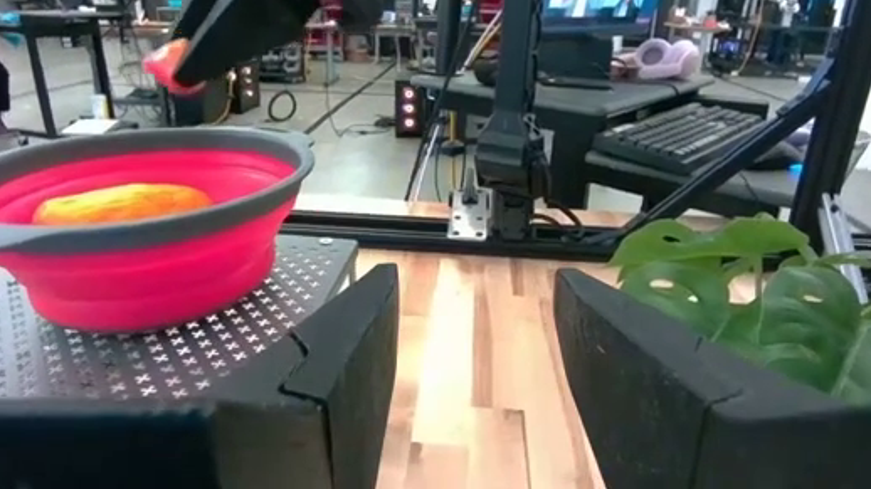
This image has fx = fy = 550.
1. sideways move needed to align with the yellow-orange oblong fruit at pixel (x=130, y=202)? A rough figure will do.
20 cm left to line up with the yellow-orange oblong fruit at pixel (x=130, y=202).
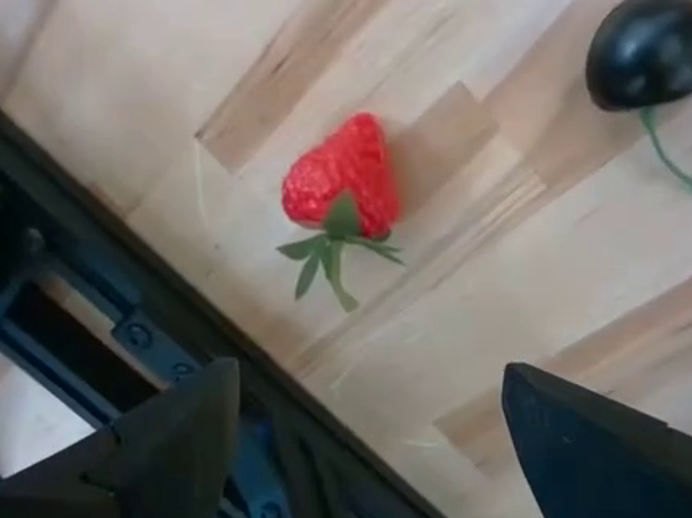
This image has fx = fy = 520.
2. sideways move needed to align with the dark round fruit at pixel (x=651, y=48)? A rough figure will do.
6 cm right to line up with the dark round fruit at pixel (x=651, y=48).
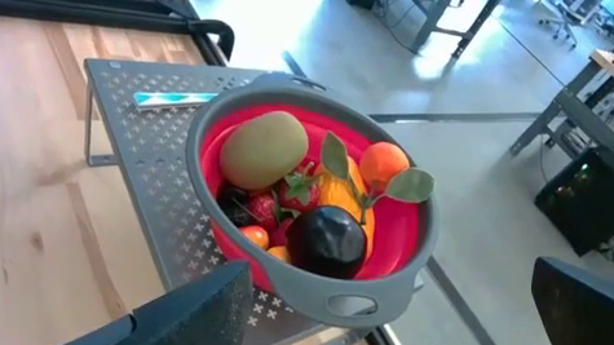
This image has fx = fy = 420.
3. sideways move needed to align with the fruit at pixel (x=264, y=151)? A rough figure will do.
9 cm left to line up with the fruit at pixel (x=264, y=151).
